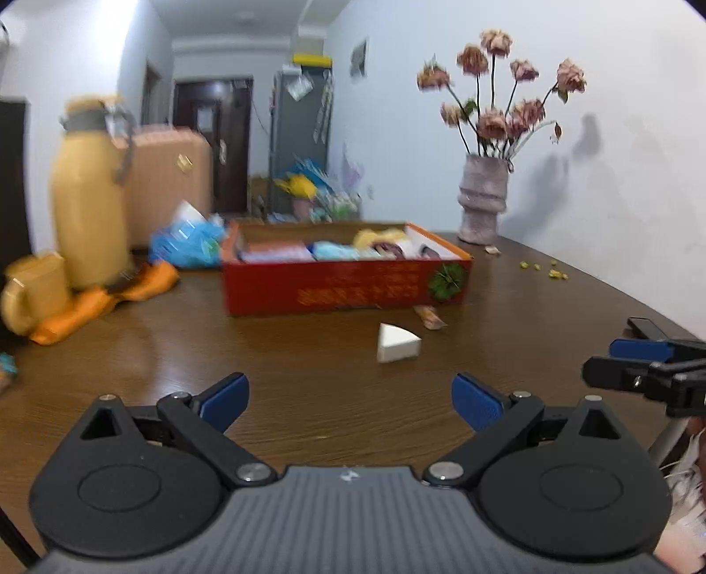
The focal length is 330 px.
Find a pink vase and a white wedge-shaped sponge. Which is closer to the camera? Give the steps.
Pink vase: pixel (484, 184), depth ≈ 75.2 cm
White wedge-shaped sponge: pixel (398, 343), depth ≈ 31.6 cm
Compare the depths: 31.6 < 75.2
Closer: white wedge-shaped sponge
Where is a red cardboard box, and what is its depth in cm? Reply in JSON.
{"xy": [309, 285], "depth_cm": 37.9}
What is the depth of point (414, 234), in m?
0.590
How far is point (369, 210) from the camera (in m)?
2.135
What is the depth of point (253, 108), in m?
4.014
